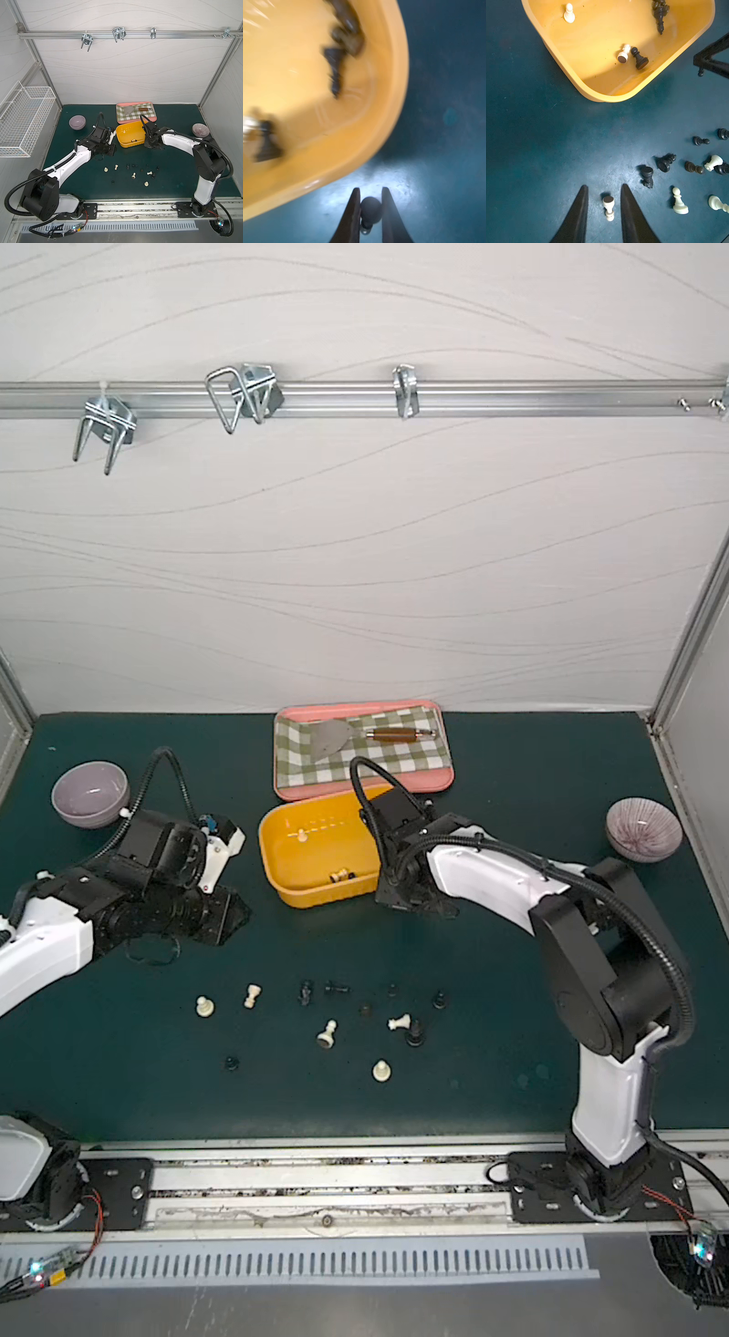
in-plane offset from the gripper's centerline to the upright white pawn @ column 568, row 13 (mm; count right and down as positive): (-50, -125)
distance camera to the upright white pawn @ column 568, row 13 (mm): 192
